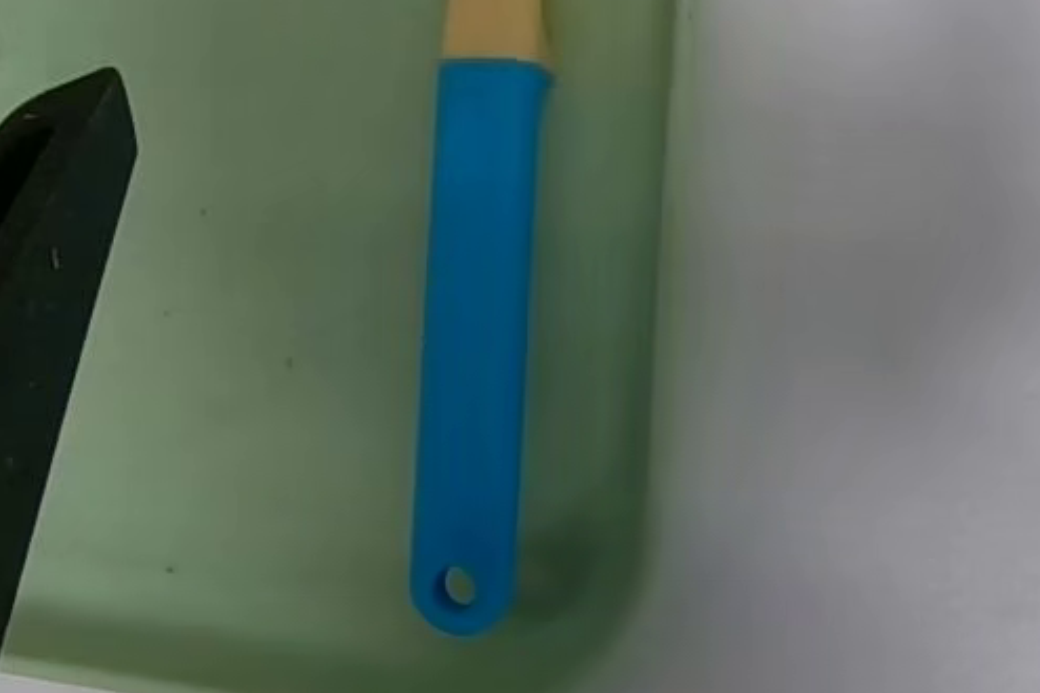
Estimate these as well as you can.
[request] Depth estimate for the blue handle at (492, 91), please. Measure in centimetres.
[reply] 18.7 centimetres
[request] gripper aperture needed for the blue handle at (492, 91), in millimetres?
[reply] 14 millimetres
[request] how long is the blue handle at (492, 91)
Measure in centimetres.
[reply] 7.7 centimetres
